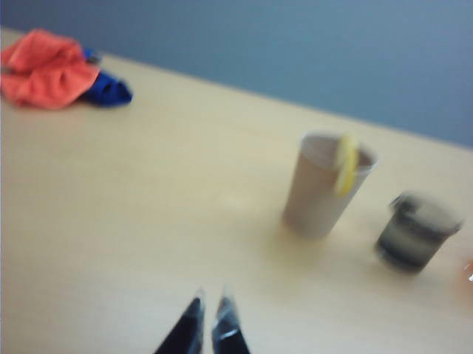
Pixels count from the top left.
Input: Forward gap along the tool axis between gripper tips and the paper cup, in centimetres?
Output: 19.9 cm
Input: can u tell if the paper cup is left or right of gripper
Output: right
